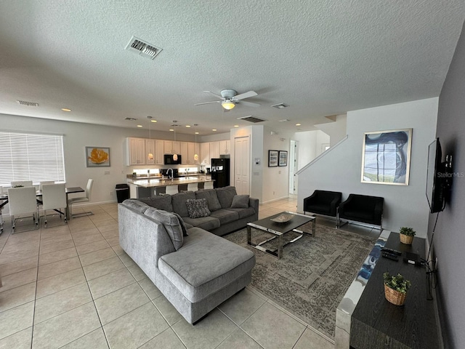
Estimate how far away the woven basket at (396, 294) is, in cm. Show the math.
Edges: (384, 292), (404, 301)
Real size across the view: about 16.6 cm
Size in pixels = sqrt((404 - 384)^2 + (301 - 292)^2) = 22 px
Focal length: about 190 px
Distance = focal length * real size / size in pixels = 190 * 16.6 / 22 = 143.4 cm
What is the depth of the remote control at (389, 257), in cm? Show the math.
Edges: (381, 254), (399, 257)
Real size across the view: about 20.8 cm
Size in pixels = sqrt((399 - 381)^2 + (257 - 254)^2) = 18 px
Distance = focal length * real size / size in pixels = 190 * 20.8 / 18 = 219.6 cm
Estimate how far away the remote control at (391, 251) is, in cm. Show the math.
Edges: (381, 249), (401, 253)
Real size across the view: about 24.2 cm
Size in pixels = sqrt((401 - 381)^2 + (253 - 249)^2) = 20 px
Distance = focal length * real size / size in pixels = 190 * 24.2 / 20 = 229.9 cm
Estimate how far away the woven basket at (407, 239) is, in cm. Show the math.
Edges: (399, 236), (413, 240)
Real size across the view: about 18.6 cm
Size in pixels = sqrt((413 - 399)^2 + (240 - 236)^2) = 15 px
Distance = focal length * real size / size in pixels = 190 * 18.6 / 15 = 235.6 cm
